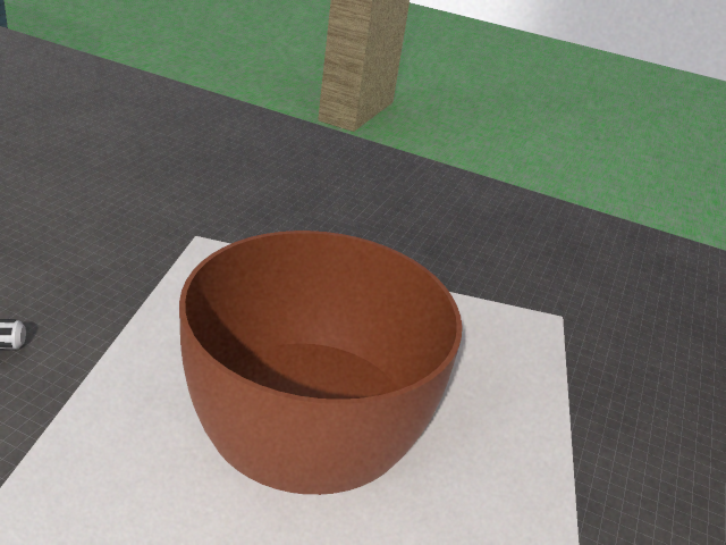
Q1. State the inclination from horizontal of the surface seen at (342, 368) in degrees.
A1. 0

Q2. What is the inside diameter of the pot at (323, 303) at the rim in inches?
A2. 7

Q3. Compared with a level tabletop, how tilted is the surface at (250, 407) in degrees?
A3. 88

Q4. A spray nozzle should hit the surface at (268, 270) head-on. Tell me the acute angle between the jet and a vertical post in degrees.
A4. 86

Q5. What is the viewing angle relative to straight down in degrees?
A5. 57

